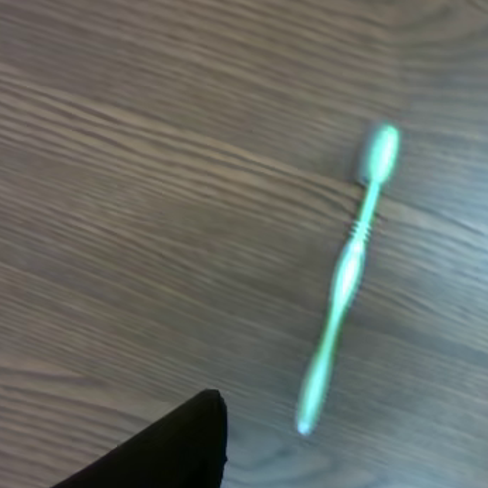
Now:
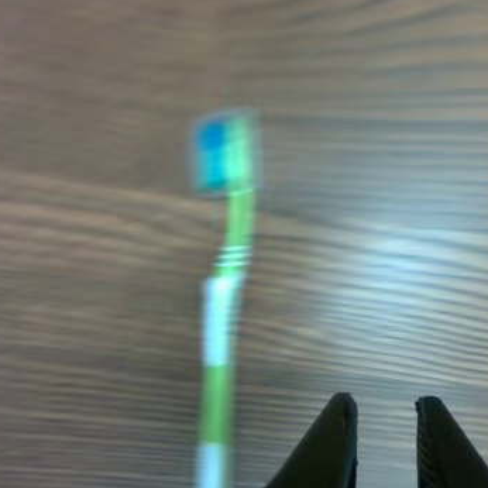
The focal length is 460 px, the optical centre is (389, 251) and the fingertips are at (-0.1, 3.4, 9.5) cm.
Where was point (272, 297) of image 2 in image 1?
[401, 270]
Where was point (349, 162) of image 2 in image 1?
[481, 177]
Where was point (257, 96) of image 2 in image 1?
[419, 113]
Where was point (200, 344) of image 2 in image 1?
[333, 289]
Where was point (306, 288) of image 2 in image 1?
[429, 269]
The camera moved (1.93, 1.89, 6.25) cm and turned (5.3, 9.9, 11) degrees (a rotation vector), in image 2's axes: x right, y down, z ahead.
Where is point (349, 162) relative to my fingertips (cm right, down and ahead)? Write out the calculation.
In image 1: (481, 177)
Lens distortion: small
Without the rotation = (481, 177) rotated by (-5.3, -9.9, -11) degrees = (389, 213)
Parallax in y = 213 − 162 = 51 px
Pixels from centre = 213 − 251 = -38 px
Depth = (focal length × move down − pixels from centre × move ahead) / parallax = (460 × 1.89 − (-38) × 6.25) / 51 = (869.4 − (-237.5)) / 51 = 1106.9 / 51 = 21.7 cm
Right of the camera = (x − centre x) × depth / focal length = (349 − 389) × 21.7 / 460 = -1.9 cm
Down from the camera = (y − centre y) × depth / focal length = (162 − 251) × 21.7 / 460 = -4.2 cm
From the fingertips = (right, down, depth) − fingertips = (-1.9, -4.2, 21.7) − (-0.1, 3.4, 9.5) = (-1.8, -7.6, 12.2) cm
Would closing now pinch that exact spot? no
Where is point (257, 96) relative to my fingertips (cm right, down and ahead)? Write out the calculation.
In image 1: (419, 113)
Lens distortion: small
Without the rotation = (419, 113) rotated by (-5.3, -9.9, -11) degrees = (317, 162)
Parallax in y = 162 − 96 = 66 px
Pixels from centre = 162 − 251 = -89 px
Depth = (focal length × move down − pixels from centre × move ahead) / parallax = (460 × 1.89 − (-89) × 6.25) / 66 = (869.4 − (-556.25)) / 66 = 1425.65 / 66 = 21.6 cm
Right of the camera = (x − centre x) × depth / focal length = (257 − 389) × 21.6 / 460 = -6.2 cm
Down from the camera = (y − centre y) × depth / focal length = (96 − 251) × 21.6 / 460 = -7.3 cm
From the fingertips = (right, down, depth) − fingertips = (-6.2, -7.3, 21.6) − (-0.1, 3.4, 9.5) = (-6.1, -10.7, 12.1) cm
Would closing now pinch that exact spot? no
